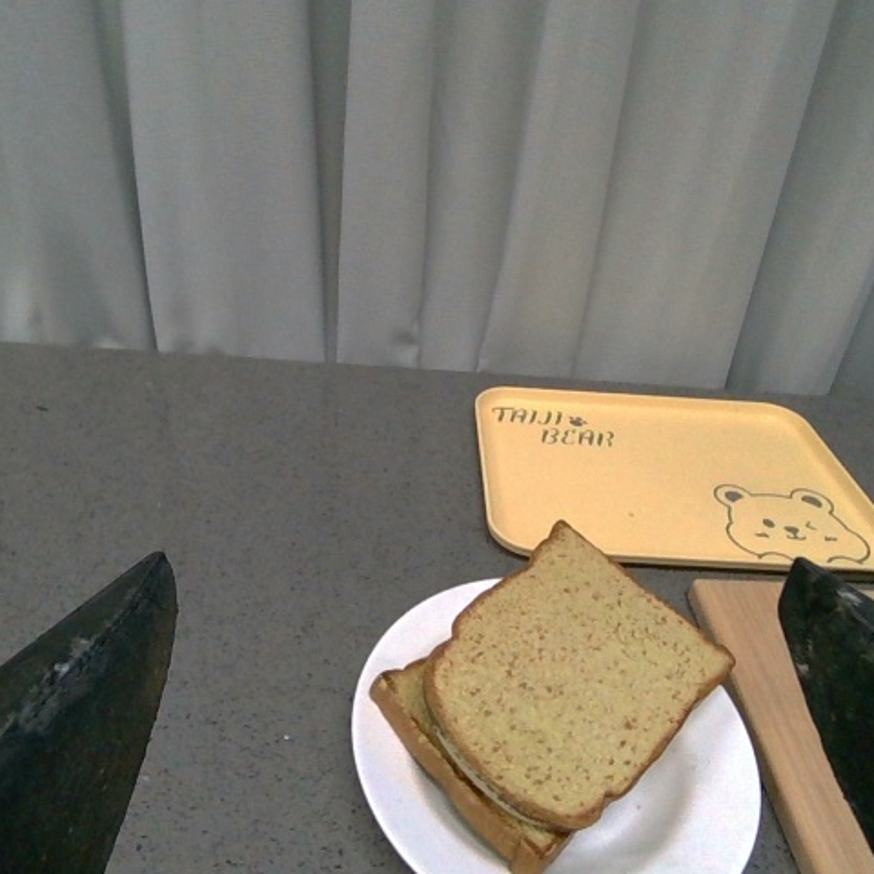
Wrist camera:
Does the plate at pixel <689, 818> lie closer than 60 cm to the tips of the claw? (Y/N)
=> Y.
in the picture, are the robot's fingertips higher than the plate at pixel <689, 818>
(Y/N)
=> Y.
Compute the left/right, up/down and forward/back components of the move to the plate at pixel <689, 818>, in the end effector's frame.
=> Right 12.4 cm, down 25.2 cm, forward 12.6 cm.
